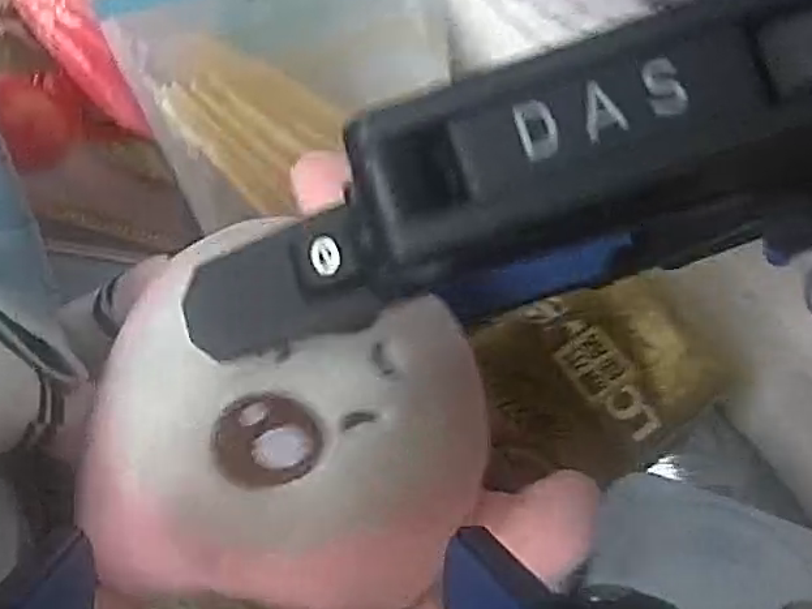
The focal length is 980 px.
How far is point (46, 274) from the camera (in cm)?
25.4
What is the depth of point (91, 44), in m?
0.284
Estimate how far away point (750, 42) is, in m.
0.097
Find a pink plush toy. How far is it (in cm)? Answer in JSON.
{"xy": [283, 462], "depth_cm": 17.3}
